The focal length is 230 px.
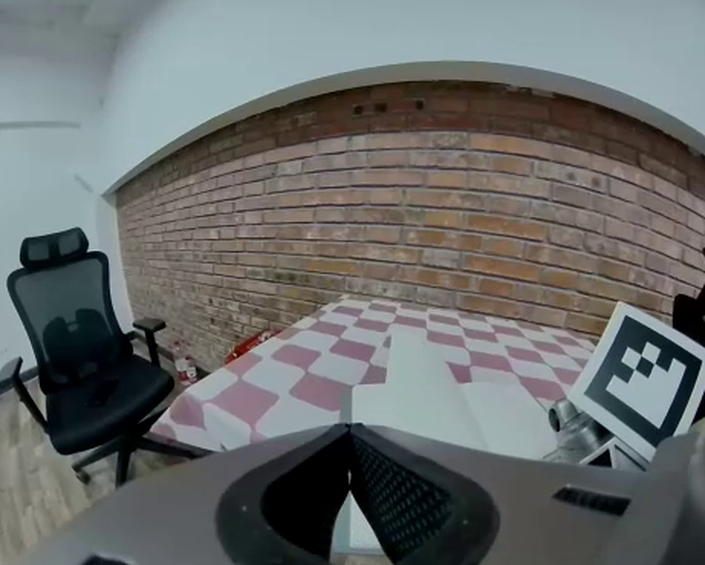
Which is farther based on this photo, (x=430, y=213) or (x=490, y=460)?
(x=430, y=213)

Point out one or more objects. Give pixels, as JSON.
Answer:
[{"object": "notebook", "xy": [447, 394]}]

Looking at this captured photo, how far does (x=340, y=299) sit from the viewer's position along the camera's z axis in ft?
2.501

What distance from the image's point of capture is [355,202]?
0.753 meters

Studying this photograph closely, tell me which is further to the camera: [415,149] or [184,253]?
[184,253]

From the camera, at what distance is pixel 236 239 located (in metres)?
0.982

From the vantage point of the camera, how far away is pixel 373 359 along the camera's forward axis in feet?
1.322

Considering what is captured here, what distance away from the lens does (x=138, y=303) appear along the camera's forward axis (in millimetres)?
1614

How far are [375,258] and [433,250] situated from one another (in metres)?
0.187

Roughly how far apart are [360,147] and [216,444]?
84.5cm

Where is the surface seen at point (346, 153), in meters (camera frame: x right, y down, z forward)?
(-0.019, -0.431, 0.733)

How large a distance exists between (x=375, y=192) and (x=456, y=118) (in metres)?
0.333

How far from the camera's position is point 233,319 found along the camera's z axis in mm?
1091

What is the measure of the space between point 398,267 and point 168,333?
174.0cm

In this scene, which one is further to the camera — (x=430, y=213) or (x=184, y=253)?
(x=184, y=253)

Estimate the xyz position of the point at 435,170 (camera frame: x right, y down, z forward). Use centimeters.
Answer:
(24.3, -33.5, 64.4)

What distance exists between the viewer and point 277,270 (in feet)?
3.023

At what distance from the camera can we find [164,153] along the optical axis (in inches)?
38.66
